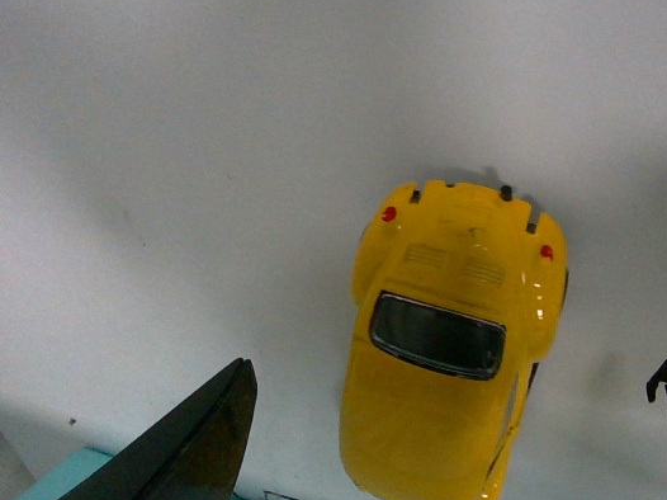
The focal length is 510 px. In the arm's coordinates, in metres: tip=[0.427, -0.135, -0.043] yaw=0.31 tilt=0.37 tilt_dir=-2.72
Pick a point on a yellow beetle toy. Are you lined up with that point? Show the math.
Yellow beetle toy: at (446, 377)
Where the gripper would land: (449, 362)
Gap right in the image: about 0.001 m
Gap up in the image: about 0.003 m
Image right, in the arm's axes = (cos(yaw), sin(yaw)) = (cos(0.31), sin(0.31)) = (0.952, 0.305)
Image up, in the arm's axes = (-sin(yaw), cos(yaw)) = (-0.305, 0.952)
Move = gap right * image right + gap up * image up = 0.001 * (0.952, 0.305) + 0.003 * (-0.305, 0.952) = (0.000, 0.003) m
Goal = tip + move = (0.427, -0.135) + (0.000, 0.003) = (0.427, -0.132) m
Distance to move = sqrt(0.000^2 + 0.003^2) = 0.003 m
Lined up (within 0.02 m)? 0.003 < 0.02, so yes
